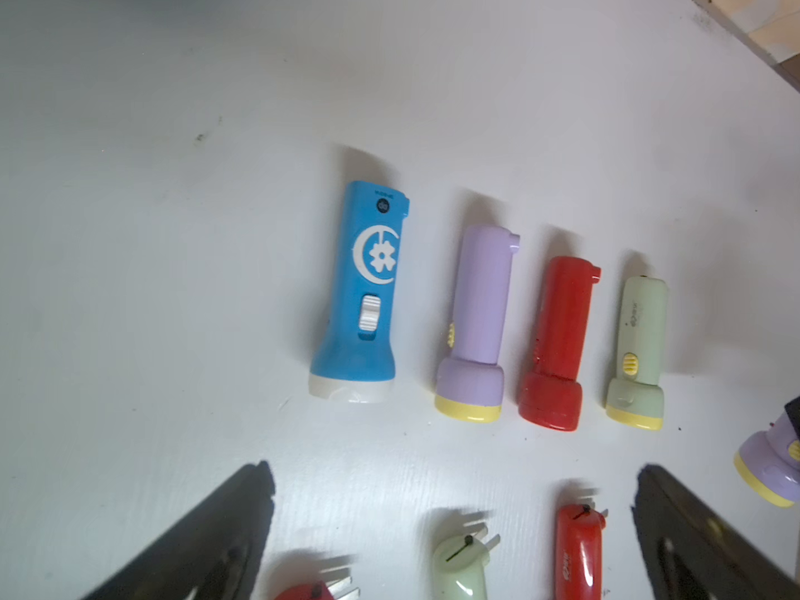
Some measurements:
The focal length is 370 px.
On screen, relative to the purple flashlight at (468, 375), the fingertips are lower.
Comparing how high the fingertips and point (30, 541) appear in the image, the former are higher.
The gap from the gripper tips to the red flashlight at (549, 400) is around 19 centimeters.
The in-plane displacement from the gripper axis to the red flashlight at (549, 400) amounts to 7 centimeters right and 11 centimeters down.
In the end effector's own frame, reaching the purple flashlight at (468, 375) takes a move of 1 centimeter to the right, 7 centimeters down and 12 centimeters forward.
